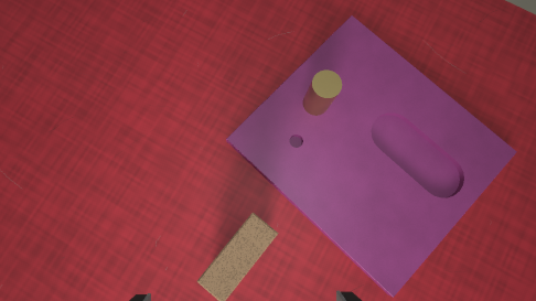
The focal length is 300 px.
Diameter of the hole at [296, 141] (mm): 12
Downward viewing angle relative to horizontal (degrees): 75
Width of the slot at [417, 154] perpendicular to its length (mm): 37
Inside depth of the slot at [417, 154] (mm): 5
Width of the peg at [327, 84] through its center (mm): 23
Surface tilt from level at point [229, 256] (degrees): 0
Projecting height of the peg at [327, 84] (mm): 35
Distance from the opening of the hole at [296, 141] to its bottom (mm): 5
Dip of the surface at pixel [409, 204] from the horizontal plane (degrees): 0
